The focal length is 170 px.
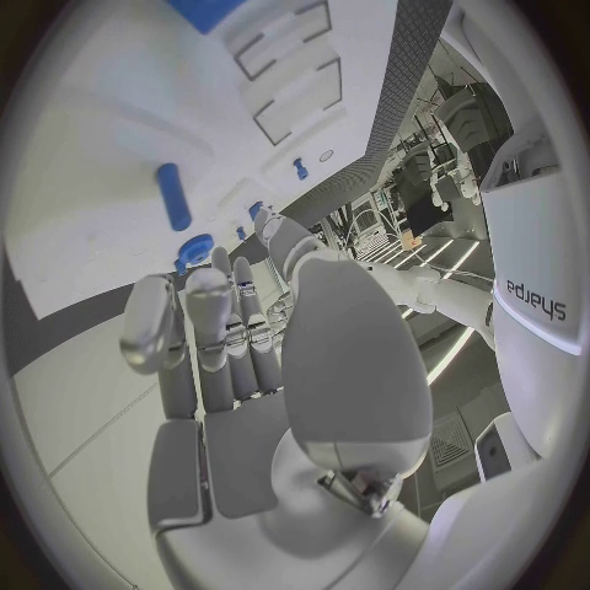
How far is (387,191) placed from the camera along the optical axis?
9.172 ft

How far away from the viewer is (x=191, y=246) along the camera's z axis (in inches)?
8.27

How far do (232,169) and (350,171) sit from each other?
0.934 ft

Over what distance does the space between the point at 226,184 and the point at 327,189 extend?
276mm

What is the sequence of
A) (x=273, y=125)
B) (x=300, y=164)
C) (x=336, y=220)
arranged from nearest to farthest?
(x=273, y=125), (x=300, y=164), (x=336, y=220)

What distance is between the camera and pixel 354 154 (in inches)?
9.58

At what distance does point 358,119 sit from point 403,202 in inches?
121.29

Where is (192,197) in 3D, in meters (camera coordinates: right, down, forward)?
(-0.100, -0.080, 0.141)

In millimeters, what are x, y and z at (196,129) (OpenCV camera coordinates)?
(-66, -93, 83)

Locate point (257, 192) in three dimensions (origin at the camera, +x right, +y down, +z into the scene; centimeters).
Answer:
(-4.5, -11.2, 20.8)

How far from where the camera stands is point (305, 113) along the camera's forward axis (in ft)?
0.335

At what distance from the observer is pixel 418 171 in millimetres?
1472

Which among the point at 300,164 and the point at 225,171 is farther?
the point at 300,164

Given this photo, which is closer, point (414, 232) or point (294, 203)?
point (294, 203)

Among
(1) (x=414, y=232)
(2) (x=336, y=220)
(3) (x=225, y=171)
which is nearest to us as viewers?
(3) (x=225, y=171)

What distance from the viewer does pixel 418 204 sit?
225.4 cm

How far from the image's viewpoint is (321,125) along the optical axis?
0.141 m

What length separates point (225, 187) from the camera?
162 mm

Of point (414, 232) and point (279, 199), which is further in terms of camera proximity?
point (414, 232)

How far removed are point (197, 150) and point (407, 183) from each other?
3.292m

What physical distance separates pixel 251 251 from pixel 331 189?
268 millimetres

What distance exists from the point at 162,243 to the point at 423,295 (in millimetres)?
598

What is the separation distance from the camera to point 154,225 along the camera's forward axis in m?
0.131
